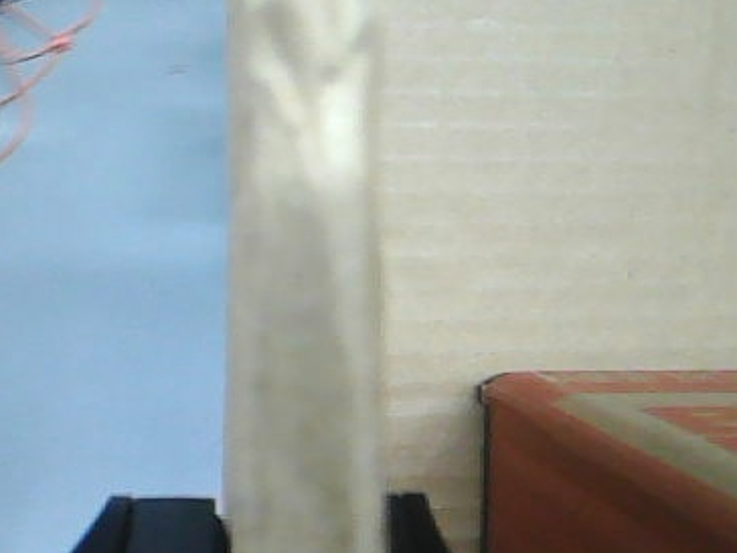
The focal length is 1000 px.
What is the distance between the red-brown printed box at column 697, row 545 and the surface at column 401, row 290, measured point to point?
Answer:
9.1 cm
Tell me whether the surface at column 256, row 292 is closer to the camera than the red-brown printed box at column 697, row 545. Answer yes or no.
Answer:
yes
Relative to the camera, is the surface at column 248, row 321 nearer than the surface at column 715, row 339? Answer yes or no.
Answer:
yes
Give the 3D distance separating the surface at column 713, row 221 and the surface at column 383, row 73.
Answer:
9.6 cm
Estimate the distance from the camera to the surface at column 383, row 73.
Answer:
25.9 cm
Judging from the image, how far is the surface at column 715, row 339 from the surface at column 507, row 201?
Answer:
6.8 cm
